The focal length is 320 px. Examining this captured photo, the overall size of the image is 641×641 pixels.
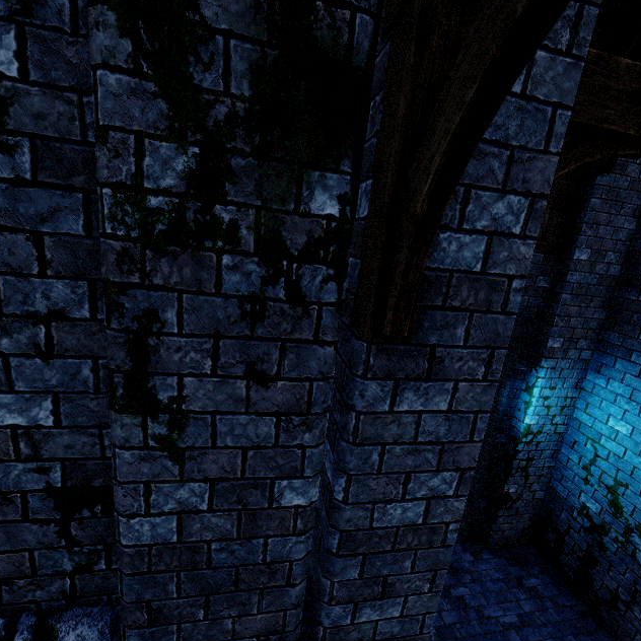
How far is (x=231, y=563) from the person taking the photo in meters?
1.74

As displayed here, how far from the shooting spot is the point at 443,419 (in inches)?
68.6

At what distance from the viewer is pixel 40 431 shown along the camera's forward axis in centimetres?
166

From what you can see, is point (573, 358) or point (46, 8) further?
point (573, 358)

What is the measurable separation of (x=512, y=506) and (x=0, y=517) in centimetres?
767

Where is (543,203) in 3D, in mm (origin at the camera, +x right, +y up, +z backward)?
(1042, 546, -1512)

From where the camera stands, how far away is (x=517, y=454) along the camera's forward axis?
606cm

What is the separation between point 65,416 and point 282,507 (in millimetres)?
1206

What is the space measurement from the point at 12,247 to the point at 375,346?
5.49 feet

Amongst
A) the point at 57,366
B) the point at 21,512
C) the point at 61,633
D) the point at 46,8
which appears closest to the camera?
the point at 46,8

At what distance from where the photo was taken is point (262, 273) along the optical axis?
1363mm

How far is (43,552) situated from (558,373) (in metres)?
6.94

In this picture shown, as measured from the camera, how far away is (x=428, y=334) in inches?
62.4

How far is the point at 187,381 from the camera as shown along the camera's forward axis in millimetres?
1429

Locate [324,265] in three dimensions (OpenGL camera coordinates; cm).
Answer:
(2, 24, -140)

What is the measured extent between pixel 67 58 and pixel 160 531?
2118 mm

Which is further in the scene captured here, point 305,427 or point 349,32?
point 305,427

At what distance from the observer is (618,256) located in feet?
17.3

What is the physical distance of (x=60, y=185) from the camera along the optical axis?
1.39 metres

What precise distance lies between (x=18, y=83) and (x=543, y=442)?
7.90m

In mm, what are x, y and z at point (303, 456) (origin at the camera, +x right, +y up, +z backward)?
(-83, -692, -1643)

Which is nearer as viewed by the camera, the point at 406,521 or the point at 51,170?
the point at 51,170

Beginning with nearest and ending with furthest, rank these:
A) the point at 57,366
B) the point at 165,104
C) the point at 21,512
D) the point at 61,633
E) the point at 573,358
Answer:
the point at 165,104
the point at 57,366
the point at 21,512
the point at 61,633
the point at 573,358
